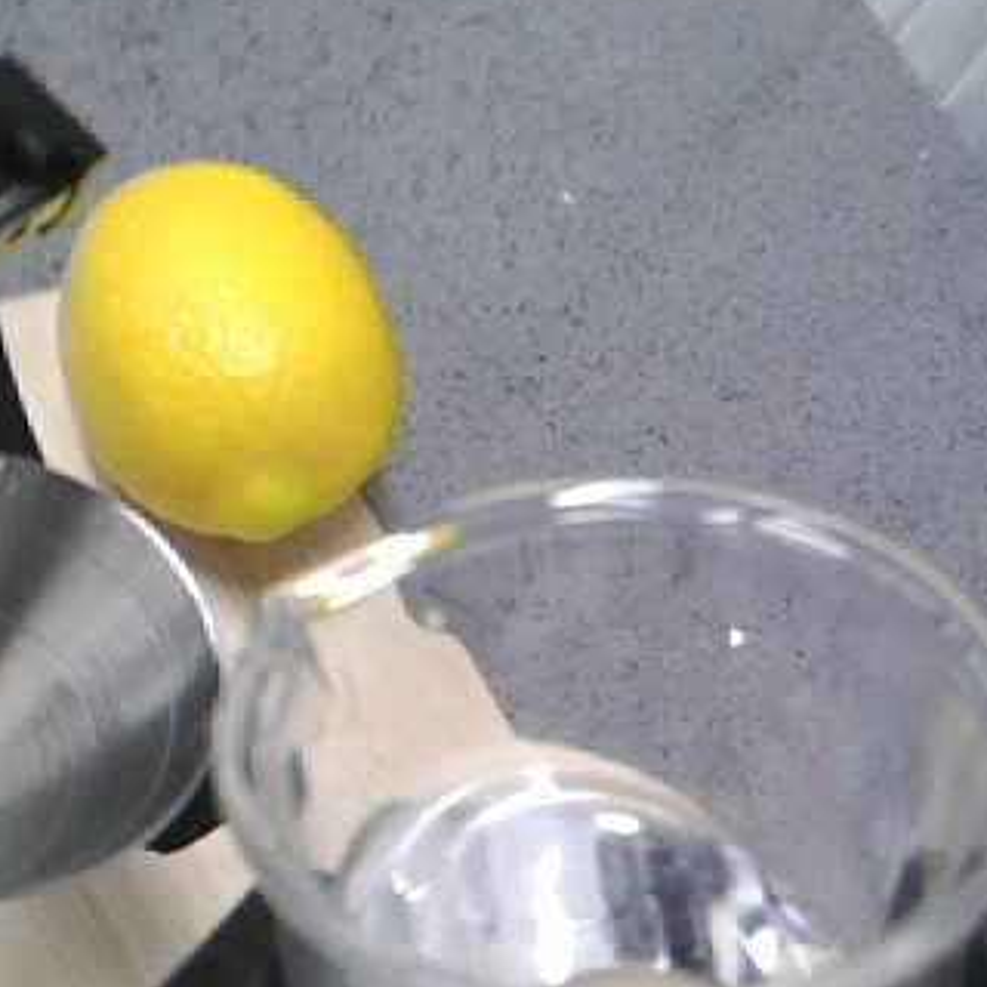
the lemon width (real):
6.2cm
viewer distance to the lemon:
28.1cm
